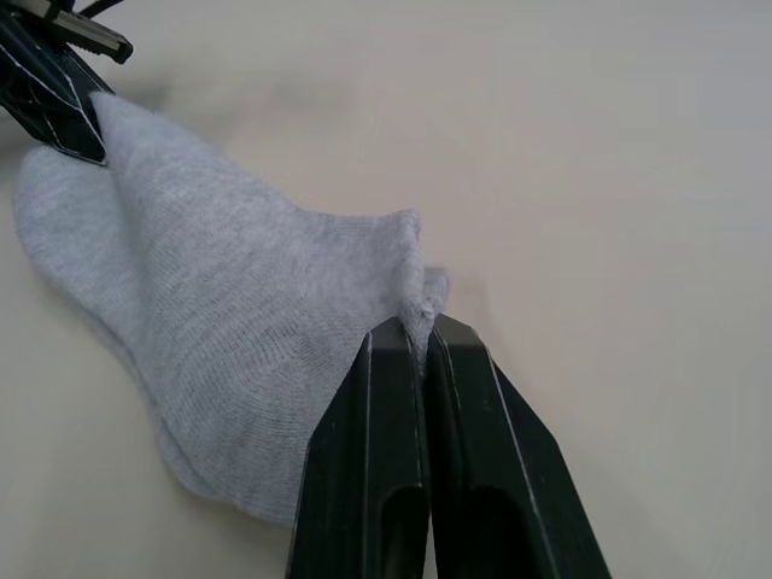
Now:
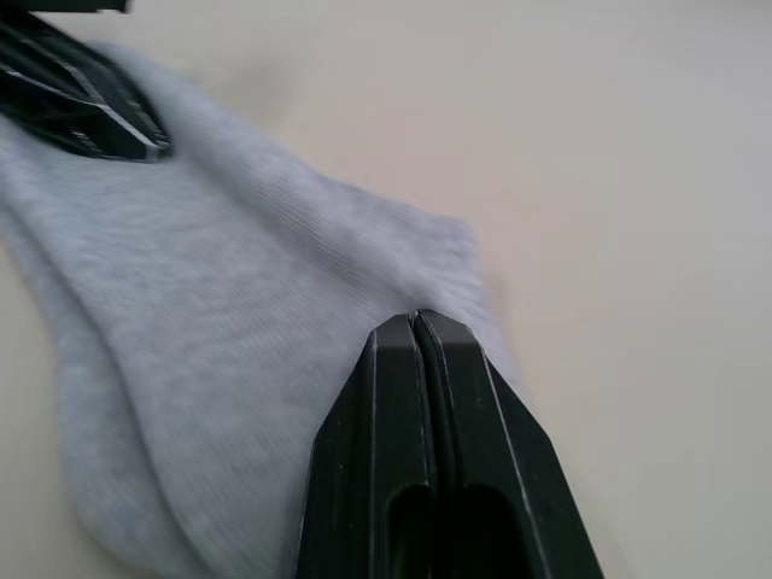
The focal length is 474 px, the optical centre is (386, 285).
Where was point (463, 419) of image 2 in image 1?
on the gripper
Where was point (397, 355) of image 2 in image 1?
on the gripper
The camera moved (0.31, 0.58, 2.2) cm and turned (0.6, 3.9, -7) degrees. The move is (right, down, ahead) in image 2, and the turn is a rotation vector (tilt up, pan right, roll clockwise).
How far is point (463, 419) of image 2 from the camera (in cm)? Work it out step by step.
Same point in image 1: it moves with the camera, so can't triangulate
Estimated depth ~ 6.2 cm
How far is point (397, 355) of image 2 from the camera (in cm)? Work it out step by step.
Same point in image 1: it moves with the camera, so can't triangulate
Estimated depth ~ 7.2 cm
